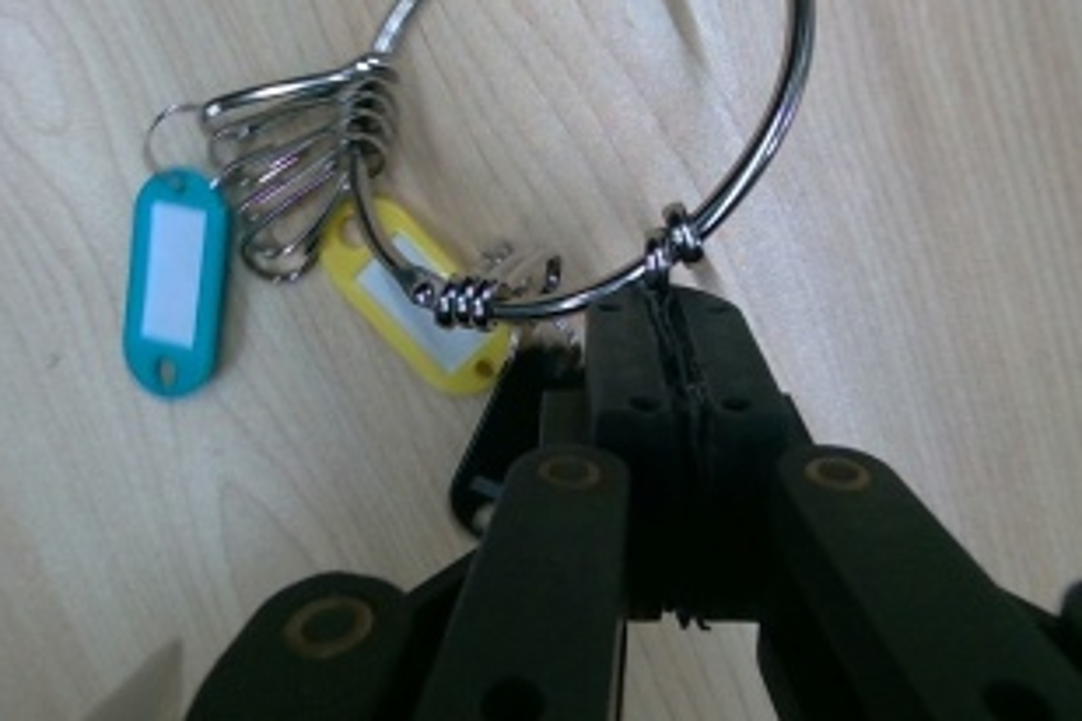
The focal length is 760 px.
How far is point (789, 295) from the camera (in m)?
0.162
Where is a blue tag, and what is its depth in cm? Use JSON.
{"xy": [180, 218], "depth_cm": 14.4}
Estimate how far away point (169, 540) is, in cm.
16.3
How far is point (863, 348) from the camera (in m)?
0.164
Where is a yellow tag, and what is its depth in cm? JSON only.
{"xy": [453, 358], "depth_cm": 15.5}
